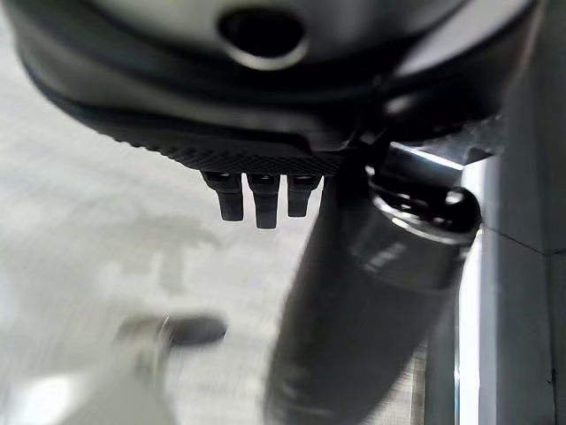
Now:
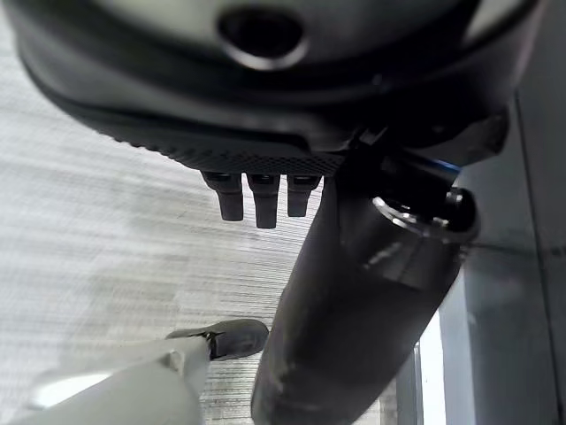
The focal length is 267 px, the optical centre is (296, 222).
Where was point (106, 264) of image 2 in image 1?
hidden
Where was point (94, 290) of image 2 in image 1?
[213, 210]
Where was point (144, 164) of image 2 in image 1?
hidden
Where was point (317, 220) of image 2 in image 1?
on the gripper
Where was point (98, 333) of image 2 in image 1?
[212, 242]
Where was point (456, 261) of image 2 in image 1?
on the gripper
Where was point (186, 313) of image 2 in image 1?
[274, 244]
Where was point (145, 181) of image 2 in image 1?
hidden
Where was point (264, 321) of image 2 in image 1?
hidden
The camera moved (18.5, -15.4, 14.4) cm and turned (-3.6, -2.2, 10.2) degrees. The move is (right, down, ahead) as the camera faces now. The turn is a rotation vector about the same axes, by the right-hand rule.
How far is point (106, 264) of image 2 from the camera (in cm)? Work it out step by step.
Same point in image 1: hidden, so can't triangulate
Estimated depth ≈ 48.7 cm
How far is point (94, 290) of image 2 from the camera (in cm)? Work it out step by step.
Same point in image 1: (213, 210)
Lens distortion: small
Corrected for the turn = (213, 210) rotated by (3.6, 2.2, -10.2) degrees = (222, 207)
Disparity in x = 222 − 94 = 128 px
Pixels from centre = 222 − 296 = -74 px
Depth = (focal length × move right − pixels from centre × move ahead) / disparity = (267 × 18.5 − (-74) × 14.4) / 128 = (4939.5 − (-1065.6)) / 128 = 6005.1 / 128 = 46.9 cm
